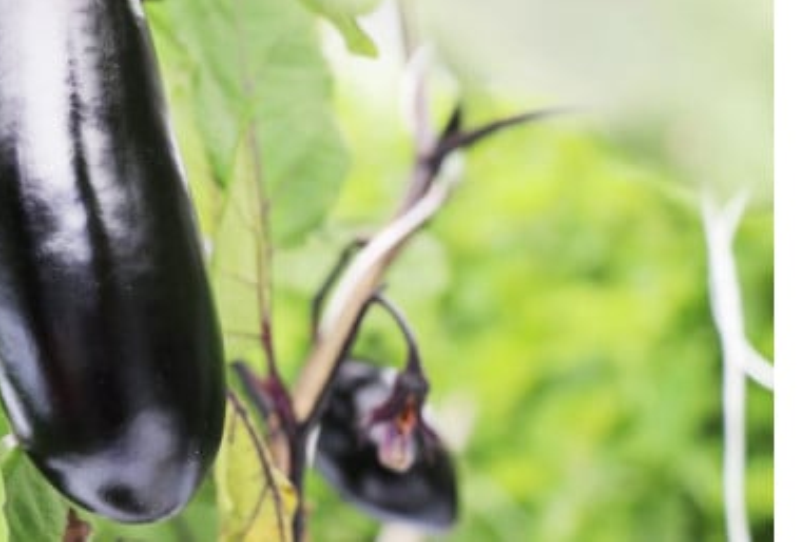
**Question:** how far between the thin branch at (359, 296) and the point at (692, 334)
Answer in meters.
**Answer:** 0.142 meters

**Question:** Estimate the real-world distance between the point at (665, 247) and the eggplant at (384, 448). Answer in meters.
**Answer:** 0.144 meters

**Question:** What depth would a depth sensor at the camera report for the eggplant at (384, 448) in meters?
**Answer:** 0.976 meters

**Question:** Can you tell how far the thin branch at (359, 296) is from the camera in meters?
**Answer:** 0.964 meters

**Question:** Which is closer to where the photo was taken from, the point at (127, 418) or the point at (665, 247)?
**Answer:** The point at (127, 418)

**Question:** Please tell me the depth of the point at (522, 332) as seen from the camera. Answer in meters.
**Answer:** 1.045 meters

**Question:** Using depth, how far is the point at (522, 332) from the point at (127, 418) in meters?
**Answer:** 0.305 meters

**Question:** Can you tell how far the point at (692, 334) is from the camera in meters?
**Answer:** 0.986 meters

